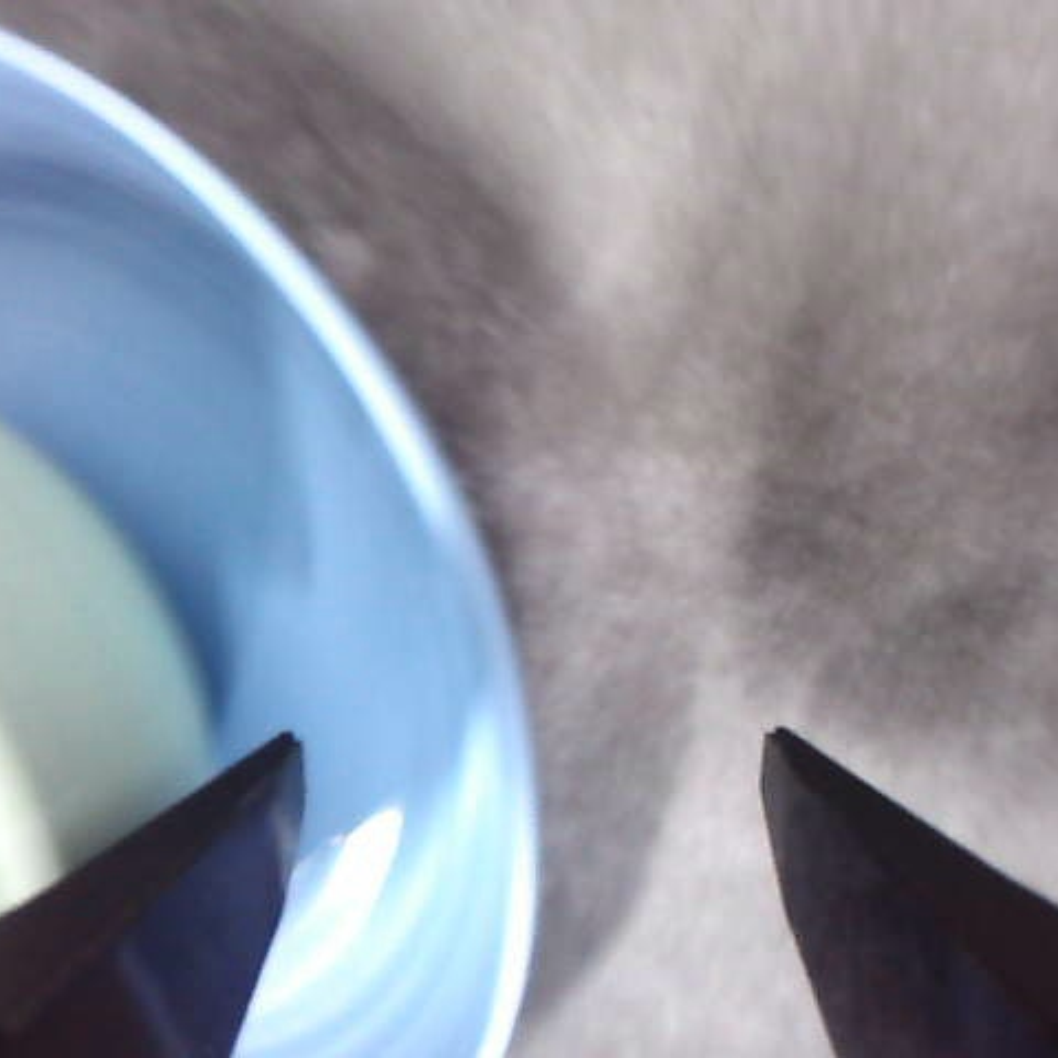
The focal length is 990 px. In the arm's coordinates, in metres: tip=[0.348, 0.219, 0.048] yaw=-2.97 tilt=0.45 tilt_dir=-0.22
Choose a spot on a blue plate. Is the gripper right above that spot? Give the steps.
Blue plate: at (23, 241)
Spot straight below the gripper: (582, 719)
Error right in the image ≈ -0.082 m
Error up in the image ≈ 0.064 m
Image right, in the arm's axes = (cos(yaw), sin(yaw)) = (cos(-2.97), sin(-2.97)) = (-0.985, -0.171)
Image up, in the arm's axes = (-sin(yaw), cos(yaw)) = (0.171, -0.985)
Move = error right * image right + error up * image up = -0.082 * (-0.985, -0.171) + 0.064 * (0.171, -0.985) = (0.092, -0.049) m
New position = tip + move = (0.348, 0.219) + (0.092, -0.049) = (0.440, 0.170) m
Distance to move = sqrt(0.092^2 + (-0.049)^2) = 0.104 m
Lined up (within 0.02 m)? 0.104 >= 0.02, so no
